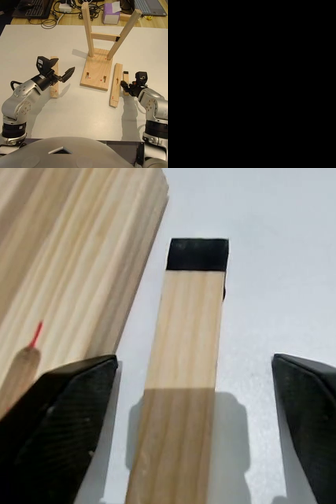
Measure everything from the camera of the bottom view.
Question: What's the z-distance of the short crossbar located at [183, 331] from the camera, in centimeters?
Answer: 9.9 centimeters

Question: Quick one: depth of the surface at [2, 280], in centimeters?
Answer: 11.1 centimeters

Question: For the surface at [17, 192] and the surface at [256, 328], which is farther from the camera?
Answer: the surface at [17, 192]

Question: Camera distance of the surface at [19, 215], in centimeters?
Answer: 12.0 centimeters

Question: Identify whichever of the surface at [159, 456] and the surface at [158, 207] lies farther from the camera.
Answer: the surface at [158, 207]

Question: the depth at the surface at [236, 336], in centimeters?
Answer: 10.1 centimeters

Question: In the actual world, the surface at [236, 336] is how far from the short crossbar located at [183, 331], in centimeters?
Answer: 2.3 centimeters

